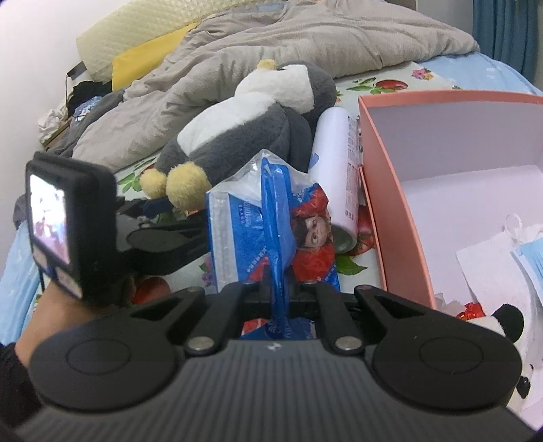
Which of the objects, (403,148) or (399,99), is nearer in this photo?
(399,99)

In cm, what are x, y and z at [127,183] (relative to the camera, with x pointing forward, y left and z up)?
(42.2, 28.1, 5.3)

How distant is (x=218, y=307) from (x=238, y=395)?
0.042 metres

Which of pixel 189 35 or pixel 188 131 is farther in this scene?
pixel 189 35

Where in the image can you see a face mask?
(529, 262)

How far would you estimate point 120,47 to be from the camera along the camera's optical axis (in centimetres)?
118.4

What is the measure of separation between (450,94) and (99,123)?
80.3 centimetres

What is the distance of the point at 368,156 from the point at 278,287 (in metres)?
0.155

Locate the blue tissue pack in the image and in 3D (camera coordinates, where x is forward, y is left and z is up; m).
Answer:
[268, 224], at (0.143, 0.004, -0.007)

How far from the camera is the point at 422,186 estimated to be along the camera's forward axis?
26.3cm

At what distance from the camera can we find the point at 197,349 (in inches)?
2.28

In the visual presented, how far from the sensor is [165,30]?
122.0 cm

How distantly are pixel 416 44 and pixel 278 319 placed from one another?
0.678 meters

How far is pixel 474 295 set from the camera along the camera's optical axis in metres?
0.170

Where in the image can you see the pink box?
(390, 204)

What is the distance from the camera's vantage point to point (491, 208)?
21.5cm

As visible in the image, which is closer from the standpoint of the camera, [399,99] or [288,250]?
[288,250]

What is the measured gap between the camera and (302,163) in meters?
0.302

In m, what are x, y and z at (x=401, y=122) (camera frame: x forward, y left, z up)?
(0.214, -0.124, 0.088)

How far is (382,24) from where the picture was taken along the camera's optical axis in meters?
0.521
